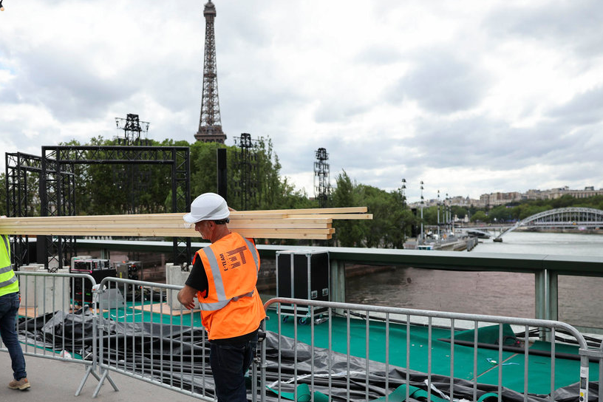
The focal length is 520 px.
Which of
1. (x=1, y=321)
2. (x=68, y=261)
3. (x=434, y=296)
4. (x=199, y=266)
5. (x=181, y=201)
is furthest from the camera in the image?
(x=181, y=201)

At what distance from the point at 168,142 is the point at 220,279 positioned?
55.2m

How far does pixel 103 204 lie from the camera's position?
51416mm

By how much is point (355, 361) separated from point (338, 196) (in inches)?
1517

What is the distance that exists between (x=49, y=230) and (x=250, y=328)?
5.01 meters

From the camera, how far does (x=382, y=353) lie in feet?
27.1

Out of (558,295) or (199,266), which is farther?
(558,295)

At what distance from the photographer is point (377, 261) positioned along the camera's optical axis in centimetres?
1158

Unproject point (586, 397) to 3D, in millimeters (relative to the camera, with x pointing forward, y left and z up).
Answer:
(2934, -1591, -1102)

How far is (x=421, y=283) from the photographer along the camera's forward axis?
536 inches

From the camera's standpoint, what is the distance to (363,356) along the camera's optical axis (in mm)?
8240

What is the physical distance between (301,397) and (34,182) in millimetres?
50412

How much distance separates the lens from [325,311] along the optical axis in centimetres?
1177

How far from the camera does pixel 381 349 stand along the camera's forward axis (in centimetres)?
826

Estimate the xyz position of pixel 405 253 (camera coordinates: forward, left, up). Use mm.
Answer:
(11188, -2205, -1131)

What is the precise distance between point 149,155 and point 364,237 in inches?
945

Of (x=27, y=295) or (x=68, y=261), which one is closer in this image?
(x=27, y=295)

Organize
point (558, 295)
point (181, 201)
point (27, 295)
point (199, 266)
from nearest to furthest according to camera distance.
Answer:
1. point (199, 266)
2. point (558, 295)
3. point (27, 295)
4. point (181, 201)

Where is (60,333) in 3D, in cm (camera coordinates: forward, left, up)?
(818, 386, -213)

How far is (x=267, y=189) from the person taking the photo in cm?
4270

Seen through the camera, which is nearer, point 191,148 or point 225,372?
point 225,372

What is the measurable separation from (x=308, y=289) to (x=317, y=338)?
5.65ft

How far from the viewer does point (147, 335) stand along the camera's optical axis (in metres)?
6.89
